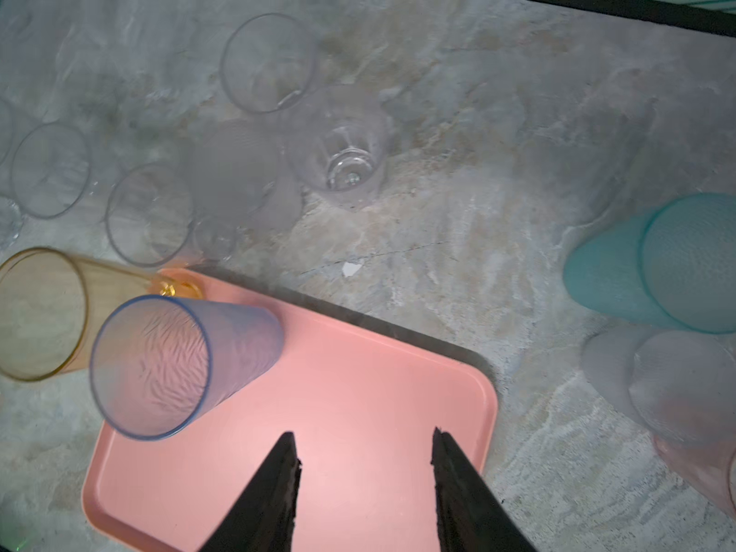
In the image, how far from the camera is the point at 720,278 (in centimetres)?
19.3

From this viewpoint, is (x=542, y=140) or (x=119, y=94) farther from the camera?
(x=119, y=94)

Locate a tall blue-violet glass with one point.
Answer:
[177,362]

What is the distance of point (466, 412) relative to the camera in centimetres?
30.3

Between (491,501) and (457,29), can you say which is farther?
(457,29)

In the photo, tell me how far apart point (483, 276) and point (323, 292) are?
0.163 m

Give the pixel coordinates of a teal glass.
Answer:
(682, 268)

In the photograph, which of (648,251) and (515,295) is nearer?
(648,251)

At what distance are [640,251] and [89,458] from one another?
0.533 metres

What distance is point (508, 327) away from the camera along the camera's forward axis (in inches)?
12.19

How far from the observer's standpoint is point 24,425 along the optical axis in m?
0.336

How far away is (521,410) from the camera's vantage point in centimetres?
30.3

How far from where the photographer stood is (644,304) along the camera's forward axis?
0.670 feet

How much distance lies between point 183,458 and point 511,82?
503mm

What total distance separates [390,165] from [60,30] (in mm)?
451

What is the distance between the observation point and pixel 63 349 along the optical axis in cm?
19.8

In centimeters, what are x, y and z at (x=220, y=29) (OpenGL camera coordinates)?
(-17.5, 27.2, -35.6)

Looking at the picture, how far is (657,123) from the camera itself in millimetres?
315

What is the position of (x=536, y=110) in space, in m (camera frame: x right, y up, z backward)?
(0.172, 0.159, -0.324)
